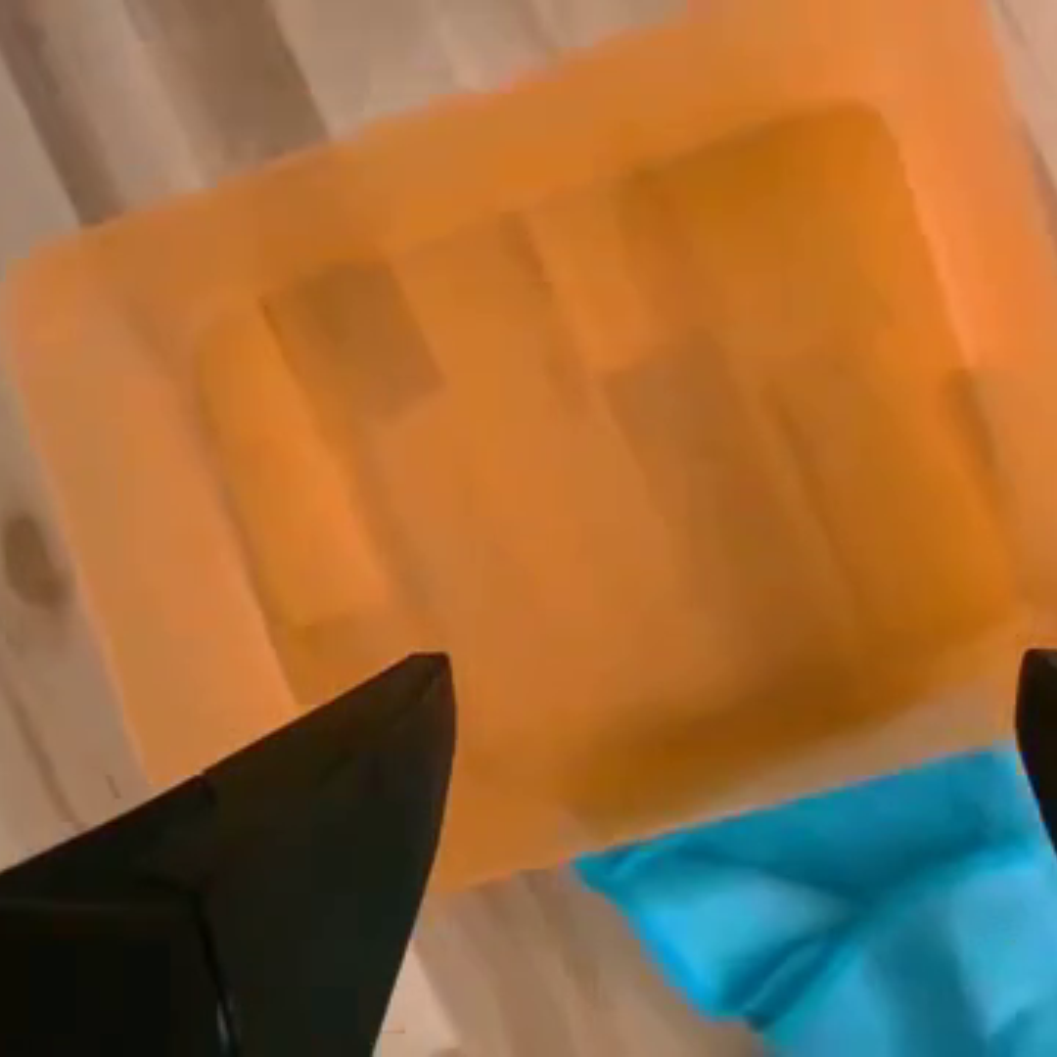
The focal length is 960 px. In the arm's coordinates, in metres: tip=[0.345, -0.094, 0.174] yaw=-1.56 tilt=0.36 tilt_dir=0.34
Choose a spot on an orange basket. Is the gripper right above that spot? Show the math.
Orange basket: pixel (576, 391)
Spot straight below the gripper: (765, 582)
Offset right in the picture ≈ -0.058 m
Offset up in the picture ≈ 0.059 m
Picture right, in the arm's axes = (cos(yaw), sin(yaw)) = (cos(-1.56), sin(-1.56)) = (0.011, -1.000)
Picture up, in the arm's axes = (-sin(yaw), cos(yaw)) = (1.000, 0.011)
Move = offset right × picture right + offset up × picture up = -0.058 × (0.011, -1.000) + 0.059 × (1.000, 0.011) = (0.058, 0.059) m
Target = tip + move = (0.345, -0.094) + (0.058, 0.059) = (0.403, -0.035) m
Length of the move = √(0.058² + 0.059²) = 0.083 m
Lined up (within 0.02 m)? 0.083 ≥ 0.02, so no
